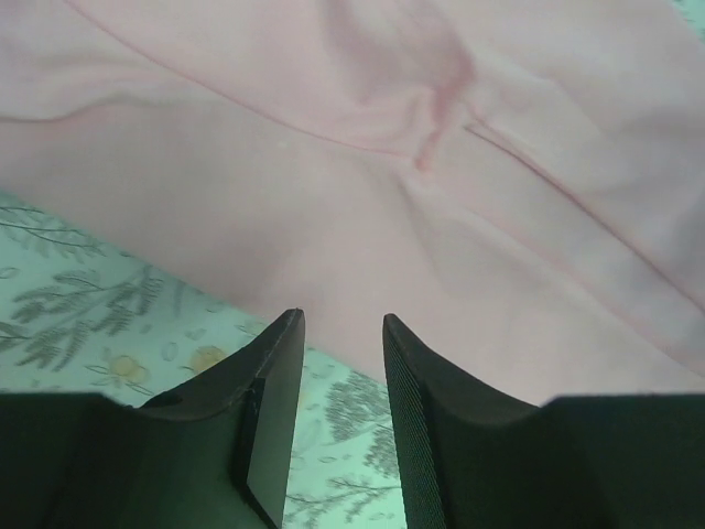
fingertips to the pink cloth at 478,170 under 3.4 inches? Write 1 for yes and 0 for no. 0
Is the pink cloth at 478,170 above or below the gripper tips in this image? above
